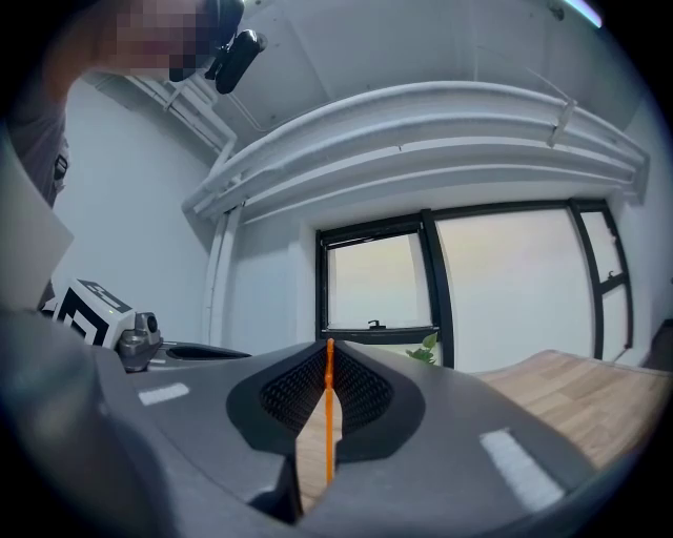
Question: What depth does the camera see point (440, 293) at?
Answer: roughly 894 millimeters

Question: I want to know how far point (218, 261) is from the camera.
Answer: roughly 1113 millimeters

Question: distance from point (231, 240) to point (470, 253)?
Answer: roughly 1811 millimeters

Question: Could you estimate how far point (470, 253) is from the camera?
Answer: roughly 910 millimeters

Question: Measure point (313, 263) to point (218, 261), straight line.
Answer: roughly 791 millimeters

